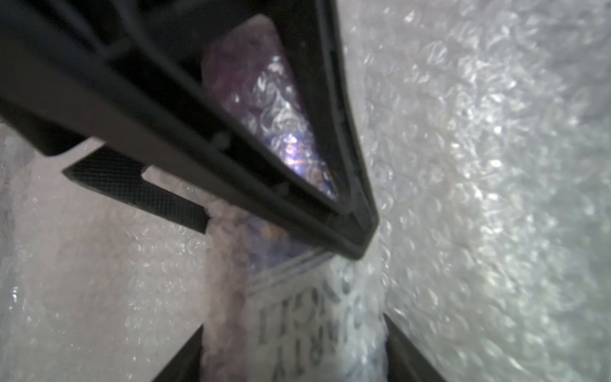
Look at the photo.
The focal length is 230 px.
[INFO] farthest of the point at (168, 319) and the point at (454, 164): point at (168, 319)
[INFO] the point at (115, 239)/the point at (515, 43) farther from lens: point at (115, 239)
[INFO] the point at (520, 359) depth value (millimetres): 84
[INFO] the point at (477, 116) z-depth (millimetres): 89
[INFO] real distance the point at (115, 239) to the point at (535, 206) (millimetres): 226
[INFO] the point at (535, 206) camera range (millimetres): 85
